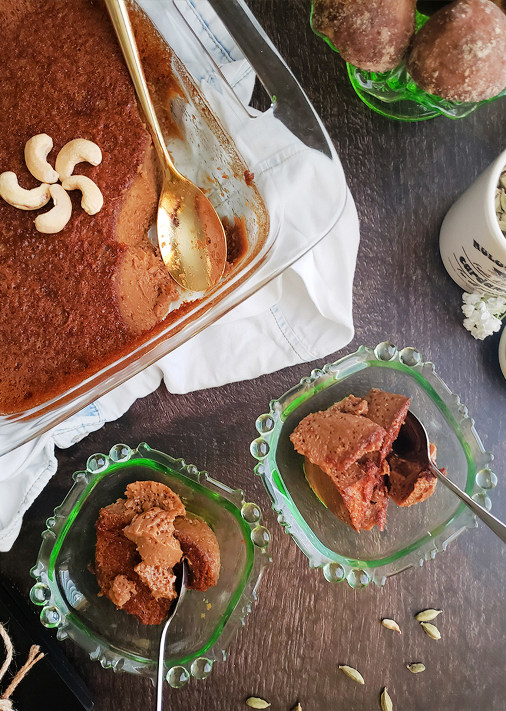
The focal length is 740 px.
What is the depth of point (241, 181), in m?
0.391
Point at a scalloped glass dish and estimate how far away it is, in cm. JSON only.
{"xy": [402, 523], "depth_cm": 41.7}
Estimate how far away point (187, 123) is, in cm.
39.4
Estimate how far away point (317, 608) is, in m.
0.437
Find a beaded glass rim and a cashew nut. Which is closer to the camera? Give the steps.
Beaded glass rim: at (288, 507), depth ≈ 40.2 cm
Cashew nut: at (40, 158), depth ≈ 36.1 cm
Compare the depths: 36.1 < 40.2
Answer: cashew nut
